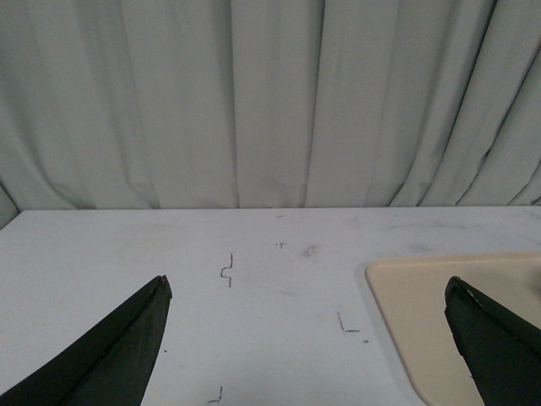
What's the camera's distance to the spot at (102, 37)? -> That's 44.3 cm.
What's the depth to the spot at (416, 128)? -> Its depth is about 53.5 cm.
Tell me how far into the scene the spot at (349, 59) sits, measured from the camera. -> About 45.7 cm from the camera.
distance camera the spot at (462, 55) -> Maybe 46.3 cm.
